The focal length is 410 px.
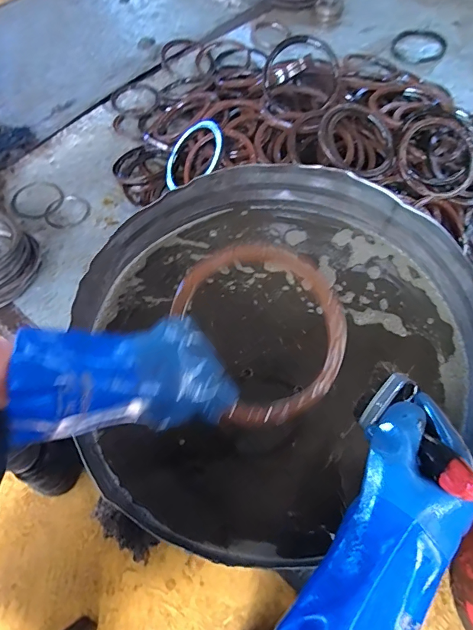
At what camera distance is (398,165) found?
0.964 m

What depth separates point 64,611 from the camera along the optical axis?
2.369 feet

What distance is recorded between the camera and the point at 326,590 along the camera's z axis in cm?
27.2

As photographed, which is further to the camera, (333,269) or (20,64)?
(20,64)

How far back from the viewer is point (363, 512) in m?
0.302

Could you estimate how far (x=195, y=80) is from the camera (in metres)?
1.350

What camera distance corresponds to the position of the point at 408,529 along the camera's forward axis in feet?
0.941

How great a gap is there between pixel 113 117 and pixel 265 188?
0.788 meters

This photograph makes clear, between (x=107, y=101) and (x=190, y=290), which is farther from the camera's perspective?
(x=107, y=101)

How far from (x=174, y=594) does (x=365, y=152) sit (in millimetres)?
1007

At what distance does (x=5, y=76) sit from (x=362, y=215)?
139.6 centimetres

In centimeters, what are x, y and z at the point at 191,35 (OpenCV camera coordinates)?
(-17.0, -105.4, 155.9)

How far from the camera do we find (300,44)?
1.018m

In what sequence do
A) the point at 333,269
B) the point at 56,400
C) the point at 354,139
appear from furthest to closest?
the point at 354,139 > the point at 333,269 > the point at 56,400

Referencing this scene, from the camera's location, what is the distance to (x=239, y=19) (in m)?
1.648

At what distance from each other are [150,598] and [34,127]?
4.203ft

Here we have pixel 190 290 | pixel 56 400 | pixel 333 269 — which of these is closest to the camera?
pixel 56 400

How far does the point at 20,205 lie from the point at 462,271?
107.0cm

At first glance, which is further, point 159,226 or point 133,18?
point 133,18

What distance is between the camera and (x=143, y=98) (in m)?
1.274

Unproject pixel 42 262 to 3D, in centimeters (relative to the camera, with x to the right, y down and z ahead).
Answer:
(-47.4, -12.8, 101.4)

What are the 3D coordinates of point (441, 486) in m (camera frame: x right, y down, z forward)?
(0.148, 0.124, 0.298)

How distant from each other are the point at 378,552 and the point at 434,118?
1.011 metres
